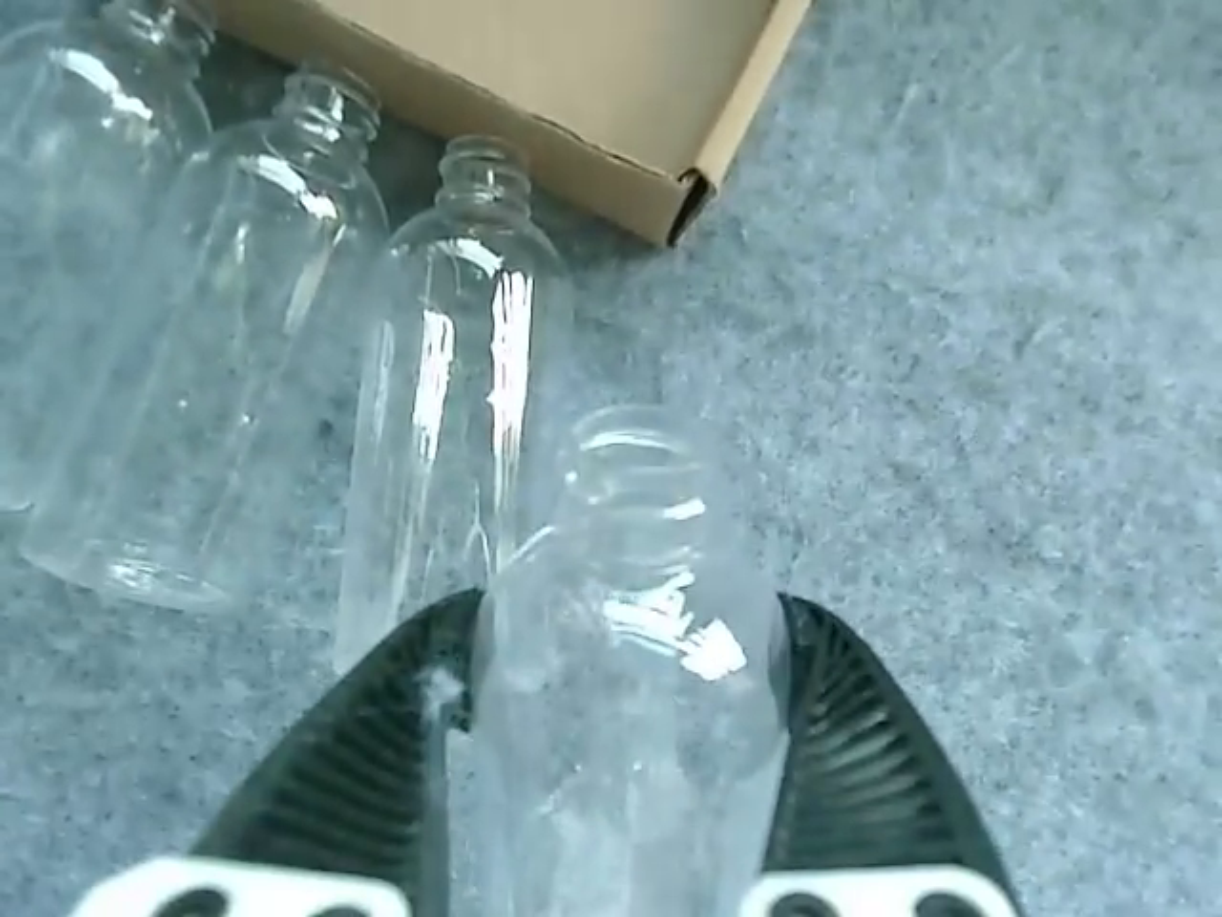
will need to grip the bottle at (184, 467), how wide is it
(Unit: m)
0.048 m
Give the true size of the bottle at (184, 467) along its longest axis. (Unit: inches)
4.6 in
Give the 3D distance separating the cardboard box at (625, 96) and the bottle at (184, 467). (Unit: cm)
12.9 cm
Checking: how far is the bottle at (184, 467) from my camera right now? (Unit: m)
0.185 m
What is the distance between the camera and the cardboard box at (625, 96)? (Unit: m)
0.202 m
